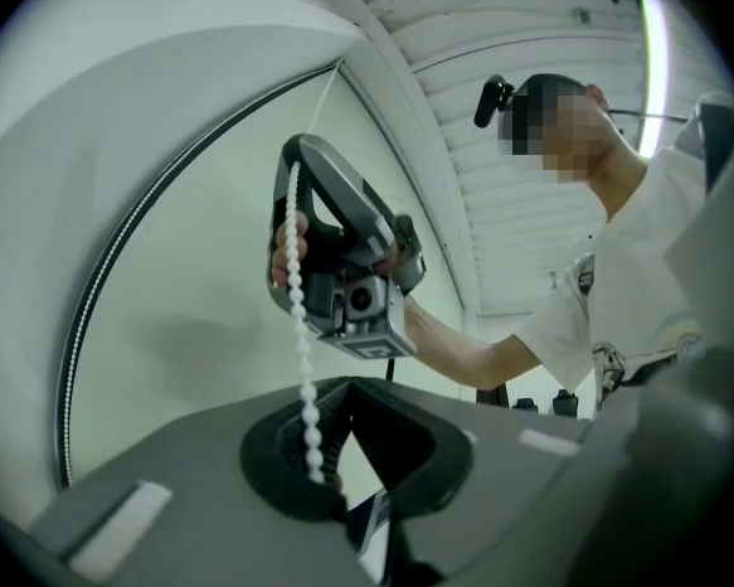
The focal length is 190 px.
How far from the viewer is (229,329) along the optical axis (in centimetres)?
22.0

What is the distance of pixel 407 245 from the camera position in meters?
0.170

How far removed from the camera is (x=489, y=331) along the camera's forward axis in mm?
3105

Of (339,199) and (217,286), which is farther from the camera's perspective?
(217,286)

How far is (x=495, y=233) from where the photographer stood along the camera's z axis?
5.972ft

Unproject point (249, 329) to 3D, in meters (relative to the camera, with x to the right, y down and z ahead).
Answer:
(-0.169, 0.054, 0.245)

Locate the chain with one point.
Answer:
(301, 333)

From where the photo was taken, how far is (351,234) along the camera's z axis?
159 millimetres

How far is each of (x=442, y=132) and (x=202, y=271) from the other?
156.3 cm

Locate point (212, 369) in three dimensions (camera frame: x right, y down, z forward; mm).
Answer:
(-196, 100, 191)

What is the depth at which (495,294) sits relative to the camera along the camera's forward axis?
2.986m

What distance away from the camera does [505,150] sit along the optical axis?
1.029 metres

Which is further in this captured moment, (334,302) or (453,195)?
(453,195)

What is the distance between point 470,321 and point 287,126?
3.362 metres

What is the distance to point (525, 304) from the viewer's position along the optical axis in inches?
119.33

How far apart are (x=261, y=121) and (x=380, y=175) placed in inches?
22.88

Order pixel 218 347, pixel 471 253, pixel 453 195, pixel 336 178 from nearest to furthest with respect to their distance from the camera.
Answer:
pixel 336 178
pixel 218 347
pixel 453 195
pixel 471 253

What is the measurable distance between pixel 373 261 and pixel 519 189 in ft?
6.273
